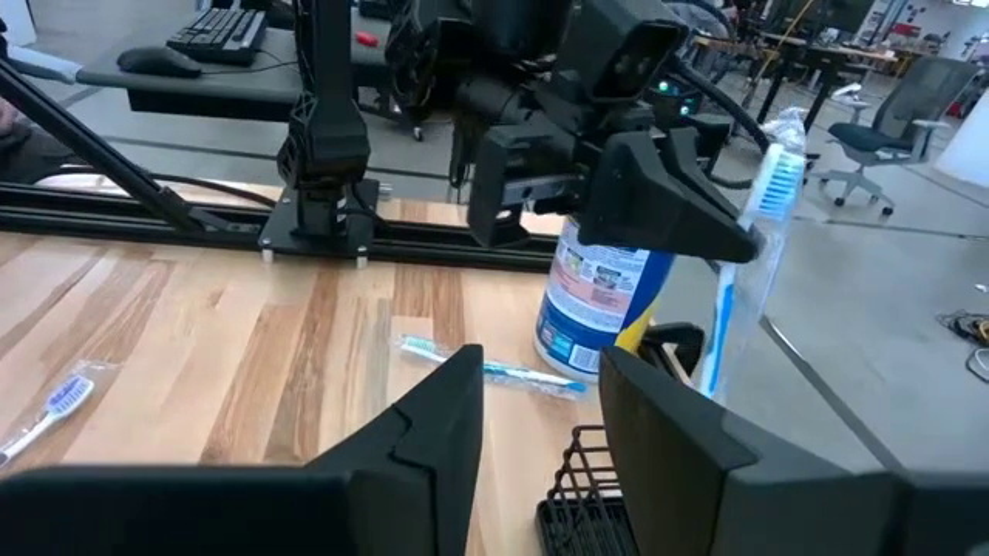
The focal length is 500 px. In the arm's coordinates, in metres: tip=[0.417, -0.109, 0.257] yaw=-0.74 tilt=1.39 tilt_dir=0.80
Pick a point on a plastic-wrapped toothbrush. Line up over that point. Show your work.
Plastic-wrapped toothbrush: pixel (510, 376)
Going straight down, the gripper lands: below the image
Offset right in the image ≈ 0.049 m
Offset up in the image ≈ 0.289 m
Image right, in the arm's axes = (cos(yaw), sin(yaw)) = (cos(-0.74), sin(-0.74)) = (0.738, -0.674)
Image up, in the arm's axes = (-sin(yaw), cos(yaw)) = (0.674, 0.738)
Move = offset right × image right + offset up × image up = 0.049 × (0.738, -0.674) + 0.289 × (0.674, 0.738) = (0.231, 0.180) m
New position = tip + move = (0.417, -0.109) + (0.231, 0.180) = (0.648, 0.071) m
Distance to move = √(0.231² + 0.180²) = 0.293 m
Lined up before moving (within 0.02 m)? 0.293 ≥ 0.02, so no
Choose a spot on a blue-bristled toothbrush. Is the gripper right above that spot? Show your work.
Blue-bristled toothbrush: pixel (744, 280)
Going straight down, the gripper lands: below the image
Offset right in the image ≈ 0.109 m
Offset up in the image ≈ 0.113 m
Image right, in the arm's axes = (cos(yaw), sin(yaw)) = (cos(-0.74), sin(-0.74)) = (0.738, -0.674)
Image up, in the arm's axes = (-sin(yaw), cos(yaw)) = (0.674, 0.738)
Move = offset right × image right + offset up × image up = 0.109 × (0.738, -0.674) + 0.113 × (0.674, 0.738) = (0.157, 0.010) m
New position = tip + move = (0.417, -0.109) + (0.157, 0.010) = (0.574, -0.099) m
Distance to move = √(0.157² + 0.010²) = 0.157 m
Lined up (within 0.02 m)? 0.157 ≥ 0.02, so no
